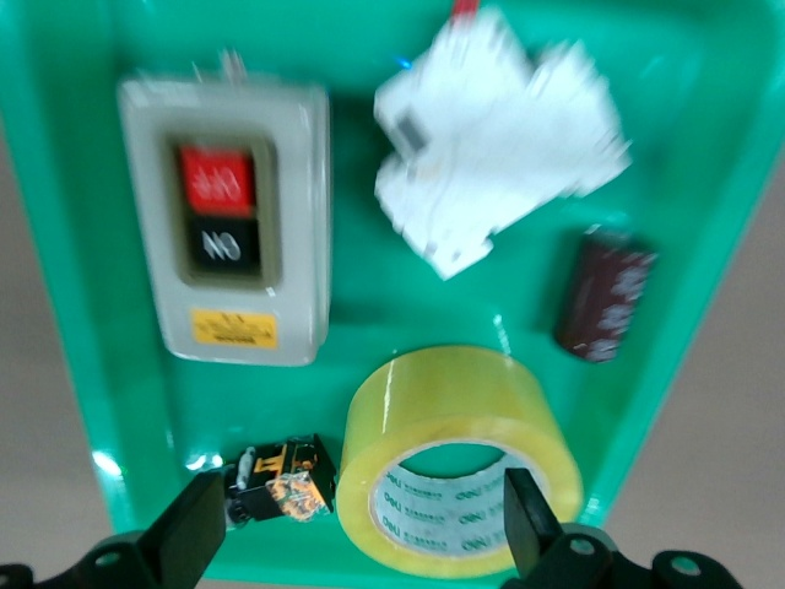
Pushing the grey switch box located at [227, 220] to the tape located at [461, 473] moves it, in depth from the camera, farther
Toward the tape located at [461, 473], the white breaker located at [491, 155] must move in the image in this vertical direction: down.
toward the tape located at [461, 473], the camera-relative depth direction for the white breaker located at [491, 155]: farther
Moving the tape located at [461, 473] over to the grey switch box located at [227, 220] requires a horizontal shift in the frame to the left.
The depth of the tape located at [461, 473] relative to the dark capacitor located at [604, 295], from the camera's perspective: farther.
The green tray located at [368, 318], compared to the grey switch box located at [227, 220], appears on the right side in the image.
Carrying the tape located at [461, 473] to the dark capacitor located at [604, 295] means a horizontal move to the right in the frame.
